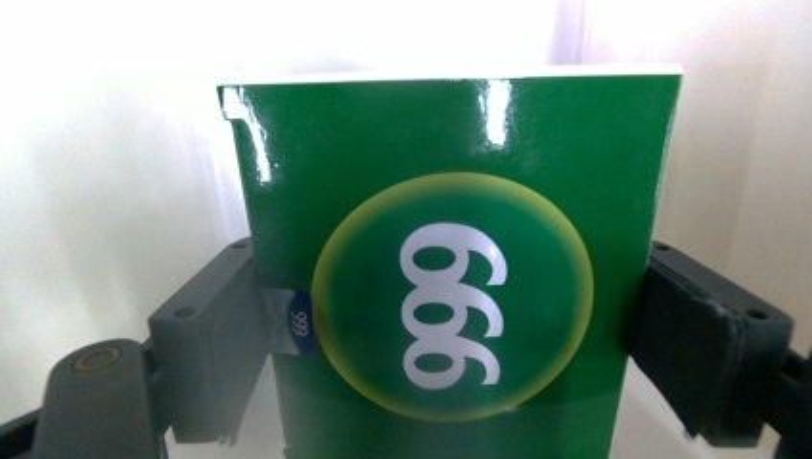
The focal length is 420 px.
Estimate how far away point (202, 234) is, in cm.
18.6
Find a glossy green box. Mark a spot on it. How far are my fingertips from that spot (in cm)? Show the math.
Where the fingertips would meet: at (438, 253), depth ≈ 11.2 cm
Glossy green box: at (451, 278), depth ≈ 7.6 cm
Forward = object depth - fingertip depth = 7.6 - 11.2 = -3.6 cm
Right of the fingertips ≈ -0.1 cm
Down from the fingertips ≈ 0.2 cm
Straight-line distance = √(forward² + right² + down²) = √((-3.6)² + (-0.1)² + 0.2²) = 3.6 cm
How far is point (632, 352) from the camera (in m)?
0.084
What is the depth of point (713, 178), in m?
0.177
